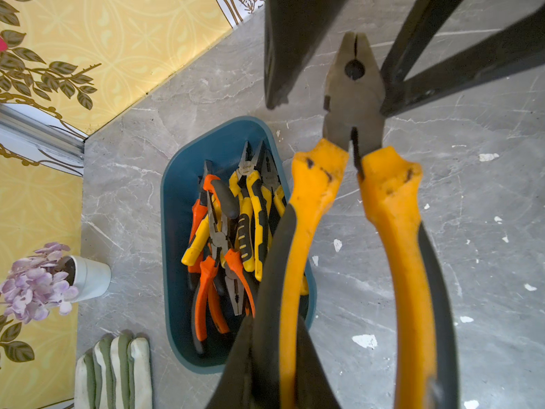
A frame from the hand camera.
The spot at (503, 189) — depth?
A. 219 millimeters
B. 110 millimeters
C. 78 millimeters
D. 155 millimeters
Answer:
A.
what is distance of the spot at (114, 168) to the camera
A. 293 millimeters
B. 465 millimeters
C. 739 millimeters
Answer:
B.
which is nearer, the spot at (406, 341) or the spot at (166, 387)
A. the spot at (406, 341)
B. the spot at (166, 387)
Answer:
A.
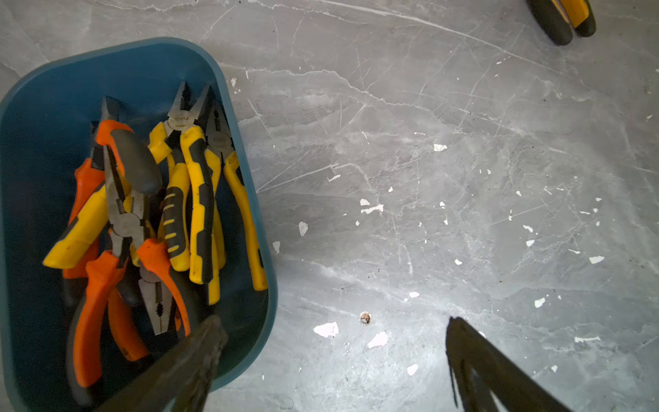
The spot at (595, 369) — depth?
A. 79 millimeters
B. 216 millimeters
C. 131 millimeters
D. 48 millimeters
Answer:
B.
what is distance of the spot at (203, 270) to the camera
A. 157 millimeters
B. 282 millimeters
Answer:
A.
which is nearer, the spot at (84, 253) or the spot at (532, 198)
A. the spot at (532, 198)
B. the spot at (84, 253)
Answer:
B.
